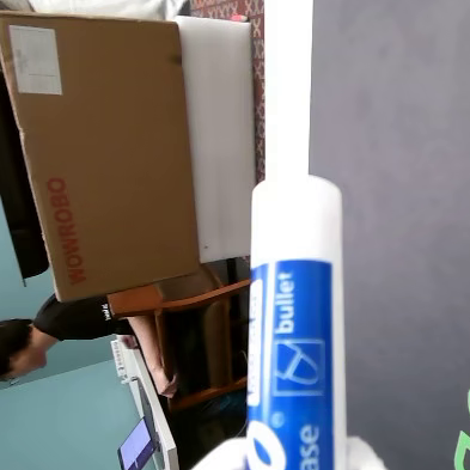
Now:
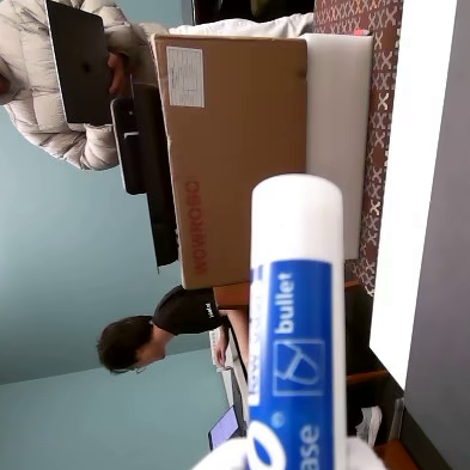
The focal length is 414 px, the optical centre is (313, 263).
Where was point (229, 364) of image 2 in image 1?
[134, 374]
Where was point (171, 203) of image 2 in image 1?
[32, 206]
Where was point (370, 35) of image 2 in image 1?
[247, 21]
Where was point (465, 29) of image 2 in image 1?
[324, 14]
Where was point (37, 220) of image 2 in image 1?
out of view
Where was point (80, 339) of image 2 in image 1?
out of view
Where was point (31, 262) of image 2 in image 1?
out of view
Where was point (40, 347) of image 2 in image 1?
out of view
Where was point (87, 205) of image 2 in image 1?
out of view
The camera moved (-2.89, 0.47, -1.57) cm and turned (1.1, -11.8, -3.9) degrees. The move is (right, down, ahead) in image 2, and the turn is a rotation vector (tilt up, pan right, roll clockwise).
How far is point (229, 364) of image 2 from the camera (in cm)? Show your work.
Match in image 1: (134, 374)
Lens distortion: small
Corrected for the turn = (134, 374) rotated by (-1.1, 11.8, 3.9) degrees = (221, 366)
Shift in x = 221 - 229 = -8 px, too small to triangulate
Depth ≈ 180.8 cm
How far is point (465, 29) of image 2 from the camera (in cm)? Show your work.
Match in image 1: (324, 14)
Lens distortion: small
Corrected for the turn = (324, 14) rotated by (-1.1, 11.8, 3.9) degrees = (428, 21)
Shift in x = 428 - 465 = -37 px
Pixels from centre = 428 - 313 = 115 px
Depth = (focal length × move right - pixels from centre × move ahead) / shift = (414 × (-2.89) - 115 × (-1.57)) / (-37) = (-1196.46 - (-180.55)) / (-37) = -1015.91 / (-37) = 27.5 cm
